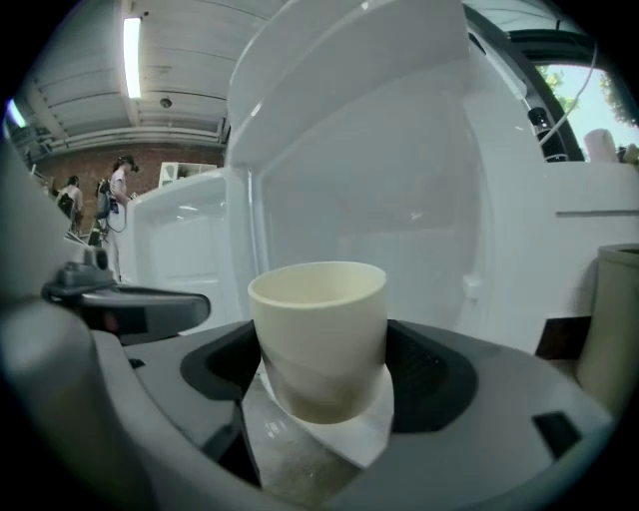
larger camera distance the surface at (279, 207) or the surface at (195, 154) = the surface at (195, 154)
dist the surface at (195, 154) to the surface at (207, 179) = 372.4 cm
farther from lens, the surface at (207, 179) or the surface at (223, 145) = the surface at (223, 145)
the surface at (251, 176) observed depth = 20.7 cm
the surface at (197, 267) z-depth = 23.7 cm
the surface at (280, 190) camera distance = 21.1 cm
